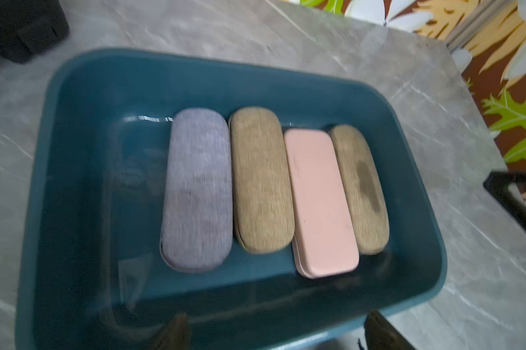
The gripper must shift which way to line up with the pink case at pixel (326, 250), left or right?
Answer: right
How far away along the pointing direction is the teal tub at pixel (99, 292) from the gripper fingertips, in cm?
Answer: ~7.2 cm
Would you say the grey case at pixel (198, 201) is left or right of the gripper?
Answer: left
Which way must you shift to be aligned with the stained tan case at pixel (362, 184): left or right?
Answer: right
From the fingertips, how far forward (along the gripper axis) is the pink case at pixel (326, 250), in cm?
Answer: ~12.9 cm
hmm, the teal tub... left of my hand or right?
Answer: left
Still short of the stained tan case at pixel (362, 184) after the jaws advance 50 cm straight ahead? Return a boolean.
Answer: false
